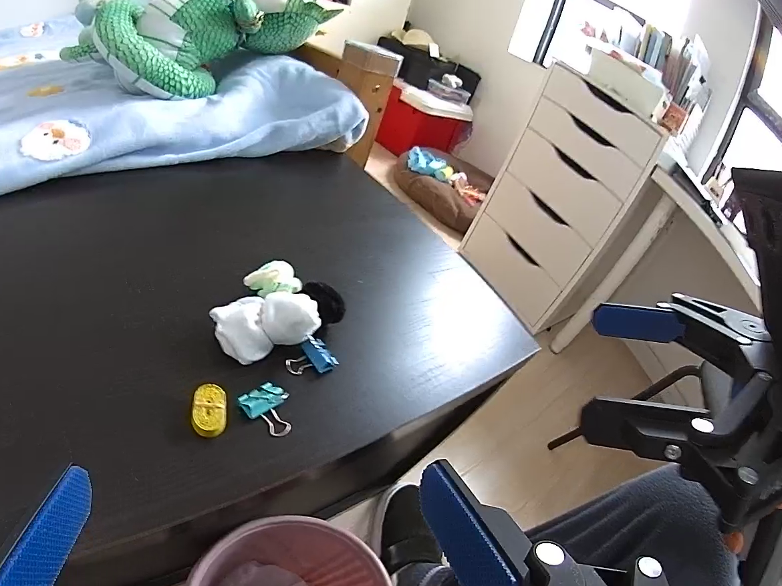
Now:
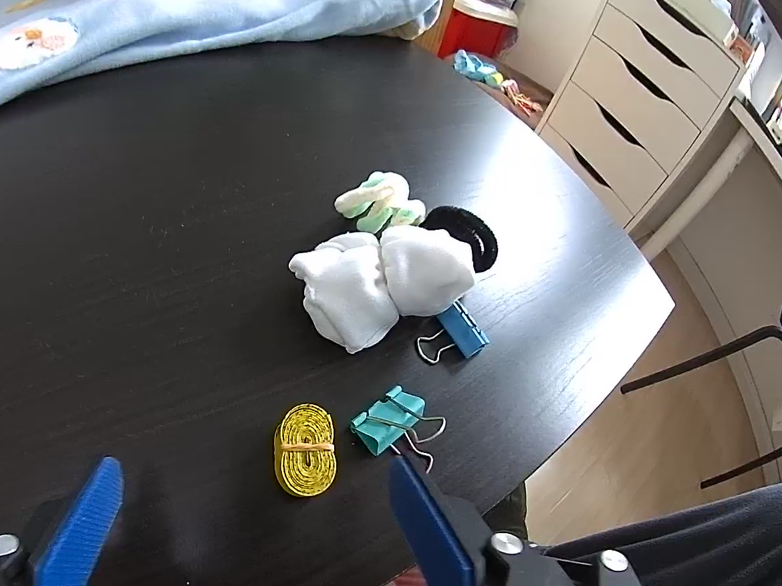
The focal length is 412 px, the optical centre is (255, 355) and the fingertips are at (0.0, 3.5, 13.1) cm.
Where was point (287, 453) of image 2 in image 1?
[197, 407]
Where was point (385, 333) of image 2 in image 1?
[265, 353]
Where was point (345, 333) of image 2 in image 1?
[237, 351]
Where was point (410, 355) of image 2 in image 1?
[283, 369]
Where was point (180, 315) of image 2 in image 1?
[144, 337]
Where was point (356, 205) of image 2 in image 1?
[255, 281]
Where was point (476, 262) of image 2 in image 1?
[325, 313]
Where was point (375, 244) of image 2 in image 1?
[260, 302]
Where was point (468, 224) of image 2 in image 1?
[322, 291]
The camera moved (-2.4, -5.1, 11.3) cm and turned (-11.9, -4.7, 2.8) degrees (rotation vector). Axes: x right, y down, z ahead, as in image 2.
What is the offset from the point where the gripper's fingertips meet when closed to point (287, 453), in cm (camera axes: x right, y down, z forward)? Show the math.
In image 1: (197, 407)
Lens distortion: small
Without the rotation = (197, 407) rotated by (11.9, 4.7, -2.8) degrees = (232, 323)
Parallax in y = 323 − 453 = -130 px
Pixels from centre = 323 − 355 = -32 px
Depth = (focal length × move down − pixels from centre × move ahead) / parallax = (412 × (-5.1) − (-32) × 11.3) / (-130) = (-2101.2 − (-361.6)) / (-130) = -1739.6 / (-130) = 13.4 cm
Right of the camera = (x − centre x) × depth / focal length = (287 − 255) × 13.4 / 412 = 1.0 cm
Down from the camera = (y − centre y) × depth / focal length = (453 − 355) × 13.4 / 412 = 3.2 cm
From the fingertips = (right, down, depth) − fingertips = (1.0, 3.2, 13.4) − (0.0, 3.5, 13.1) = (1.0, -0.3, 0.3) cm
Between the fingers? yes
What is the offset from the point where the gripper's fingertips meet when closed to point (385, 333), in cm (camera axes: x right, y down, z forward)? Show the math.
In image 1: (265, 353)
Lens distortion: small
Without the rotation = (265, 353) rotated by (11.9, 4.7, -2.8) degrees = (297, 264)
Parallax in x = 297 − 385 = -88 px
Pixels from centre = 297 − 255 = 42 px
Depth = (focal length × move right − pixels from centre × move ahead) / parallax = (412 × (-2.4) − 42 × 11.3) / (-88) = (-988.8 − 474.6) / (-88) = -1463.4 / (-88) = 16.6 cm
Right of the camera ≈ 5.5 cm
Down from the camera ≈ -0.9 cm
From the fingertips = (right, down, depth) − fingertips = (5.5, -0.9, 16.6) − (0.0, 3.5, 13.1) = (5.5, -4.4, 3.5) cm
Between the fingers? no
